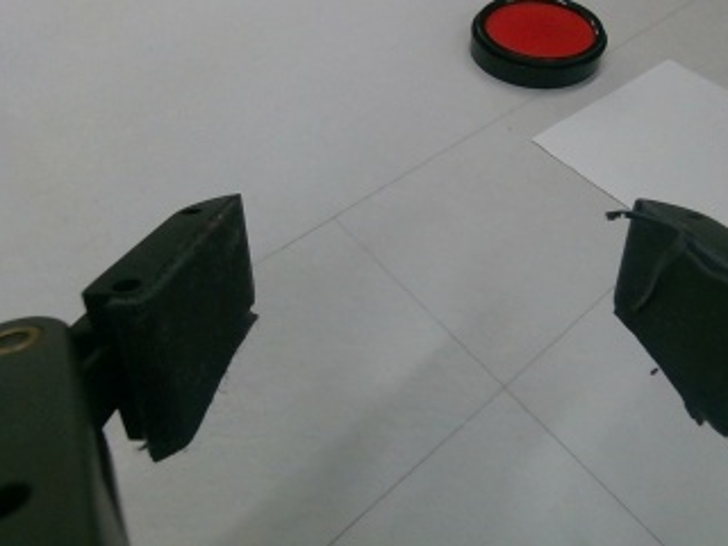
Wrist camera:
- camera-to-spot at [572, 217] minus camera-to-spot at [581, 399] (cm)? Digits only.
= 4.2
- how much further back is the spot at [265, 48] compared to the spot at [588, 315]
Measure in cm. Digits only.
= 10.3
- Which has the larger distance to the camera, the spot at [58, 187] or the spot at [342, 526]?
= spot at [58, 187]
- the depth at the spot at [10, 67] (cm)? Digits only.
= 26.7
- Please estimate how far the spot at [581, 399] lies from the spot at [588, 315]. Measure in cm. Digits only.
= 3.1
